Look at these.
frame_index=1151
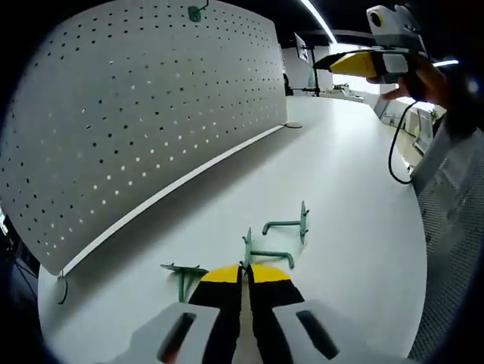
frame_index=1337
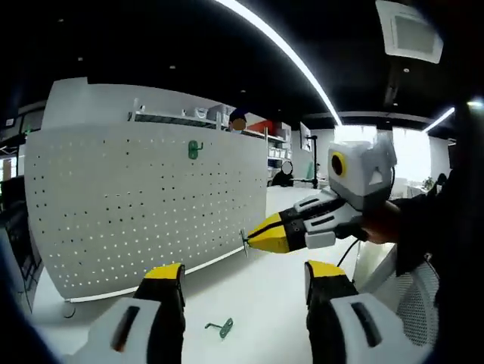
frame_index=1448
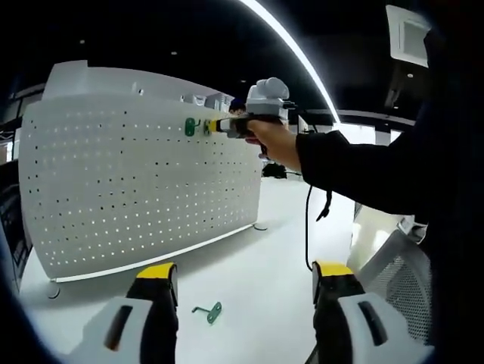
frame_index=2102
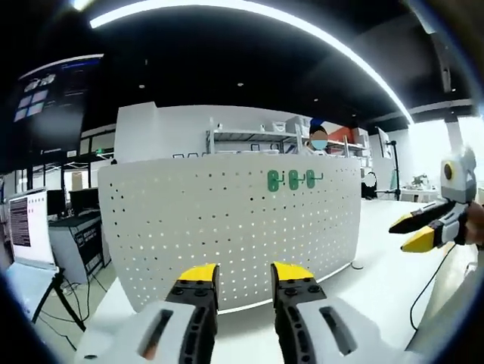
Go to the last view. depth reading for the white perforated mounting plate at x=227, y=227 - 12.1 inches
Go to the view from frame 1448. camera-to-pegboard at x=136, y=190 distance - 10.7 inches
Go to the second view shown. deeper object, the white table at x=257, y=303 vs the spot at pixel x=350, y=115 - The spot at pixel x=350, y=115
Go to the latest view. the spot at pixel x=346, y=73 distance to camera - 71.2 inches
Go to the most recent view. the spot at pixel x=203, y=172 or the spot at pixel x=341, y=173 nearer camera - The spot at pixel x=203, y=172
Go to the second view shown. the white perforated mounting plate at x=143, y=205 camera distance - 11.1 inches
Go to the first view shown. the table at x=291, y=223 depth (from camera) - 6.0 inches
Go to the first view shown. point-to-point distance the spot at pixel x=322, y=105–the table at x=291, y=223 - 40.2 inches
